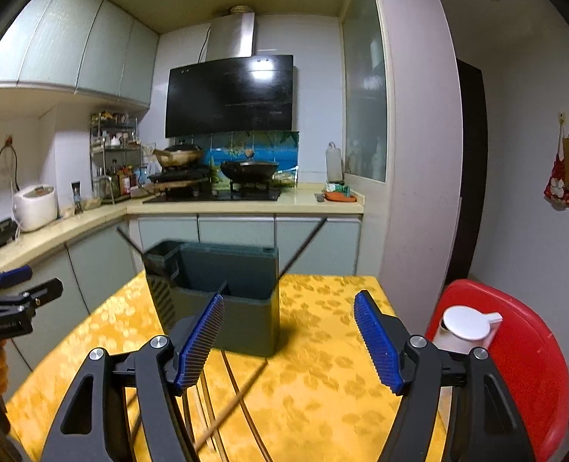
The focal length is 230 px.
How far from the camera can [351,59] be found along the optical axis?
1071 millimetres

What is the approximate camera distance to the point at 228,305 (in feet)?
0.98

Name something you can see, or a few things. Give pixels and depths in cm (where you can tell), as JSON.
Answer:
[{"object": "red chair", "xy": [518, 364]}, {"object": "white kettle", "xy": [463, 328], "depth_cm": 36.9}]

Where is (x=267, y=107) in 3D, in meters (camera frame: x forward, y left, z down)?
(1.270, 0.104, -0.746)

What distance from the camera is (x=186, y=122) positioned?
1.30 m

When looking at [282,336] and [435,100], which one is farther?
[435,100]

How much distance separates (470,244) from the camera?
1.57 metres

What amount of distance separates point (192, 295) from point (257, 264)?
10.6 centimetres

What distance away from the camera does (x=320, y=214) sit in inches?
39.67

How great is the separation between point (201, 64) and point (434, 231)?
1616mm

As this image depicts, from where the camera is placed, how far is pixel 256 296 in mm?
343

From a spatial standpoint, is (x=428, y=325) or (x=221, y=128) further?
(x=221, y=128)

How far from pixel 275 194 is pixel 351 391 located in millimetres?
1053

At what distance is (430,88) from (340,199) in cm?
64.4

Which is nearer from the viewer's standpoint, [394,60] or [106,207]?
[394,60]

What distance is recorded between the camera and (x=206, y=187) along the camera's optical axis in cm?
140.6

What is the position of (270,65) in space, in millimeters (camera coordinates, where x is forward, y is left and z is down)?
(1181, 90, -1026)

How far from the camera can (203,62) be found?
1256mm
